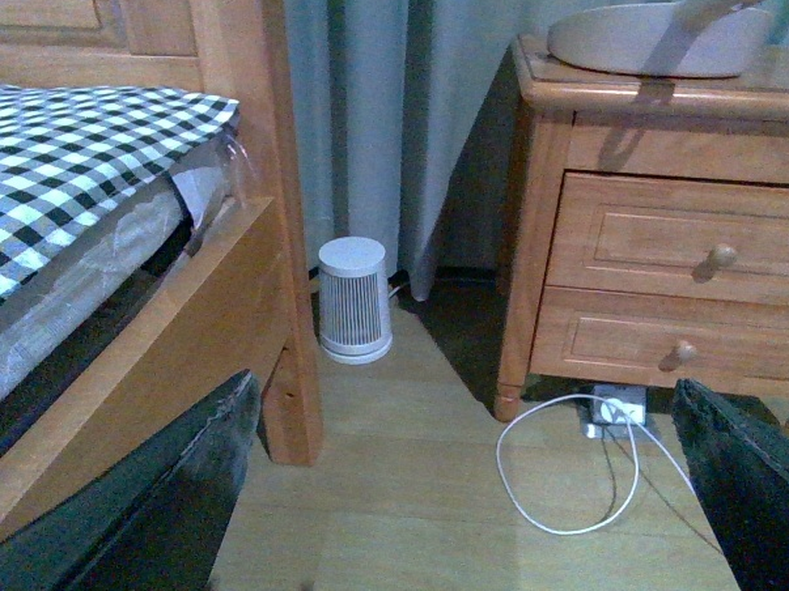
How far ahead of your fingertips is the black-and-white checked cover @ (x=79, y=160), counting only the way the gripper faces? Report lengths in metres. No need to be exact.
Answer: 0.21 m
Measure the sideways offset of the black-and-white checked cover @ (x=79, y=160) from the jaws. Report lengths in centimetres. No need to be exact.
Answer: left by 20 cm
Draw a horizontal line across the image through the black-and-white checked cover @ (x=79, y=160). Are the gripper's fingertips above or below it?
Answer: below
